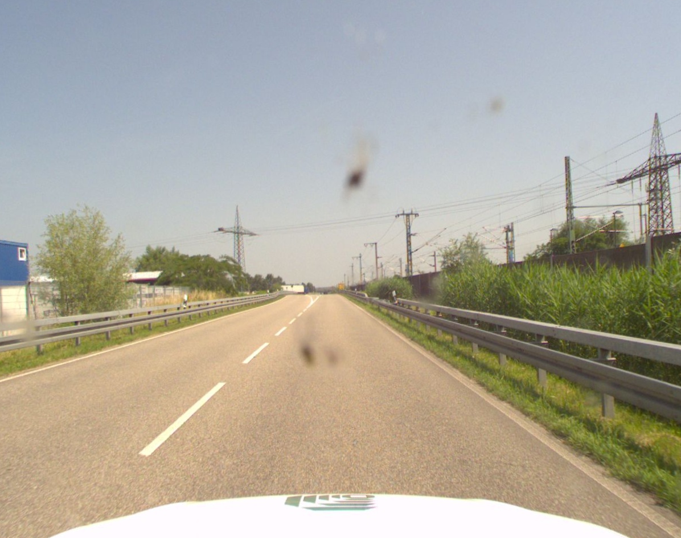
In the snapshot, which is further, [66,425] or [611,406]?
[611,406]

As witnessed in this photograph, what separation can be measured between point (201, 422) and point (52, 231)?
15.9 meters

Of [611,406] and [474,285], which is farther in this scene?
[474,285]

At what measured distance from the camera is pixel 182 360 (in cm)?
1175

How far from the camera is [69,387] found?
854 cm

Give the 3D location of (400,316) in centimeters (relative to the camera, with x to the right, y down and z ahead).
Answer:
(275, 220, 2578)

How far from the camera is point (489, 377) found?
330 inches

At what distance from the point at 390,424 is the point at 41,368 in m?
7.98

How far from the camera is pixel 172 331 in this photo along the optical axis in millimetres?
19619

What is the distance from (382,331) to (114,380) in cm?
1090

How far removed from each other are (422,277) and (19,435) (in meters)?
47.1

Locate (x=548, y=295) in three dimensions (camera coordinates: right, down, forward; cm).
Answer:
(402, 51, 1088)

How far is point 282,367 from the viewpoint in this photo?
1038 cm

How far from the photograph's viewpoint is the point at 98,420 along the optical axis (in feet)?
20.8

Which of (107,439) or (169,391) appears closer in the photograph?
(107,439)

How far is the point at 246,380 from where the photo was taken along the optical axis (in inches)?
355

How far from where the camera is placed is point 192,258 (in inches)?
1955

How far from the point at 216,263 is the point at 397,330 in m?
31.4

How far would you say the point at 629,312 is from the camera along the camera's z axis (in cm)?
903

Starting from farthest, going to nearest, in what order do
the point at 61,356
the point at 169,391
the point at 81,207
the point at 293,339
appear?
the point at 81,207 > the point at 293,339 > the point at 61,356 > the point at 169,391

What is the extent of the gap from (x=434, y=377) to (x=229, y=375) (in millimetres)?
3534

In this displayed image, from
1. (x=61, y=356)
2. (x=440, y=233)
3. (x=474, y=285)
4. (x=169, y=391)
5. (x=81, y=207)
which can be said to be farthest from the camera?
(x=440, y=233)

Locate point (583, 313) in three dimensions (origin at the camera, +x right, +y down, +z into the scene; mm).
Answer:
(4790, 892, 11099)
